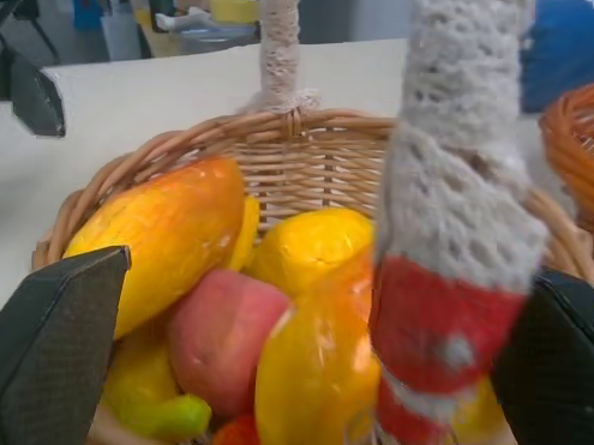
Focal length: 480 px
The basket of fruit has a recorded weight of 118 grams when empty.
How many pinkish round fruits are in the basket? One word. One
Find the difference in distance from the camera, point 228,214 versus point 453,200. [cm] 13.3
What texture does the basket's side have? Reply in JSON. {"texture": "woven"}
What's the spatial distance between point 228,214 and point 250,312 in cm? 4.3
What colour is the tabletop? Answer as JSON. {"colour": "white"}
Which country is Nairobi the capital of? Kenya
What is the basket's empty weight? 118 grams
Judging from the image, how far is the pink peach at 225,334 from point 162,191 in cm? 5.9
